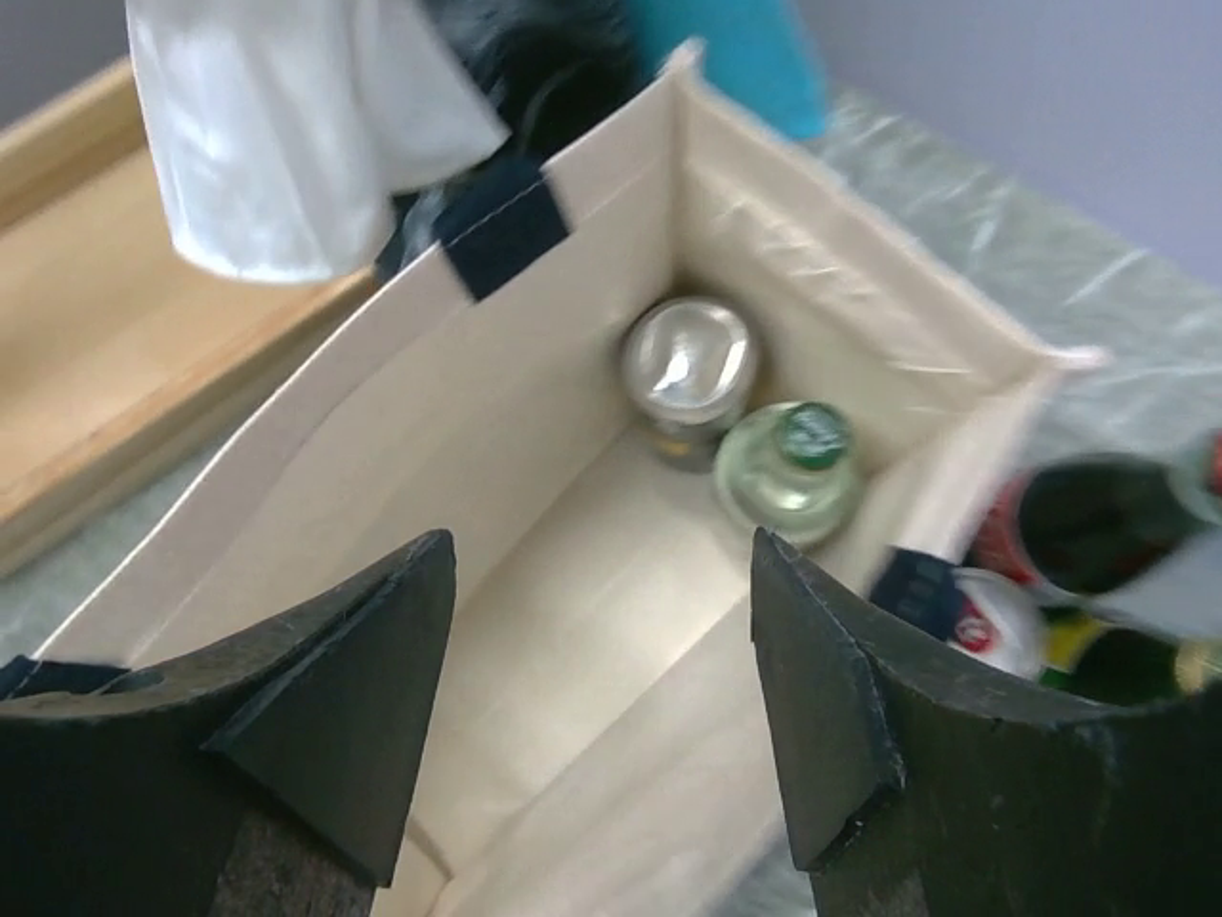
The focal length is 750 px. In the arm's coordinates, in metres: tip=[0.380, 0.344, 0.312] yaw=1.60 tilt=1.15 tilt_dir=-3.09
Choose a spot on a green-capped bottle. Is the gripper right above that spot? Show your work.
Green-capped bottle: pixel (787, 476)
Where the gripper would land: (653, 628)
Error right in the image ≈ 0.061 m
Error up in the image ≈ 0.053 m
Image right, in the arm's axes = (cos(yaw), sin(yaw)) = (cos(1.60), sin(1.60)) = (-0.029, 1.000)
Image up, in the arm's axes = (-sin(yaw), cos(yaw)) = (-1.000, -0.029)
Move = error right × image right + error up × image up = 0.061 × (-0.029, 1.000) + 0.053 × (-1.000, -0.029) = (-0.055, 0.059) m
New position = tip + move = (0.380, 0.344) + (-0.055, 0.059) = (0.325, 0.403) m
Length of the move = √((-0.055)² + 0.059²) = 0.081 m
Lined up (within 0.02 m)? 0.081 ≥ 0.02, so no
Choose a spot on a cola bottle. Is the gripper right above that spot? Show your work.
Cola bottle: pixel (1083, 524)
Where the gripper would land: (653, 628)
Error right in the image ≈ 0.159 m
Error up in the image ≈ 0.026 m
Image right, in the arm's axes = (cos(yaw), sin(yaw)) = (cos(1.60), sin(1.60)) = (-0.029, 1.000)
Image up, in the arm's axes = (-sin(yaw), cos(yaw)) = (-1.000, -0.029)
Move = error right × image right + error up × image up = 0.159 × (-0.029, 1.000) + 0.026 × (-1.000, -0.029) = (-0.031, 0.158) m
New position = tip + move = (0.380, 0.344) + (-0.031, 0.158) = (0.349, 0.502) m
Length of the move = √((-0.031)² + 0.158²) = 0.161 m
Lined up (within 0.02 m)? 0.161 ≥ 0.02, so no
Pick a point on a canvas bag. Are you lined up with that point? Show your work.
Canvas bag: pixel (600, 778)
Where the gripper would land: (653, 628)
Error right in the image ≈ -0.028 m
Error up in the image ≈ -0.078 m
Image right, in the arm's axes = (cos(yaw), sin(yaw)) = (cos(1.60), sin(1.60)) = (-0.029, 1.000)
Image up, in the arm's axes = (-sin(yaw), cos(yaw)) = (-1.000, -0.029)
Move = error right × image right + error up × image up = -0.028 × (-0.029, 1.000) + (-0.078) × (-1.000, -0.029) = (0.079, -0.026) m
New position = tip + move = (0.380, 0.344) + (0.079, -0.026) = (0.459, 0.318) m
Length of the move = √(0.079² + (-0.026)²) = 0.083 m
Lined up (within 0.02 m)? 0.083 ≥ 0.02, so no
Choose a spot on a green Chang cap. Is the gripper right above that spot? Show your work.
Green Chang cap: pixel (812, 430)
Where the gripper would land: (653, 628)
Error right in the image ≈ 0.067 m
Error up in the image ≈ 0.064 m
Image right, in the arm's axes = (cos(yaw), sin(yaw)) = (cos(1.60), sin(1.60)) = (-0.029, 1.000)
Image up, in the arm's axes = (-sin(yaw), cos(yaw)) = (-1.000, -0.029)
Move = error right × image right + error up × image up = 0.067 × (-0.029, 1.000) + 0.064 × (-1.000, -0.029) = (-0.066, 0.065) m
New position = tip + move = (0.380, 0.344) + (-0.066, 0.065) = (0.314, 0.409) m
Length of the move = √((-0.066)² + 0.065²) = 0.093 m
Lined up (within 0.02 m)? 0.093 ≥ 0.02, so no
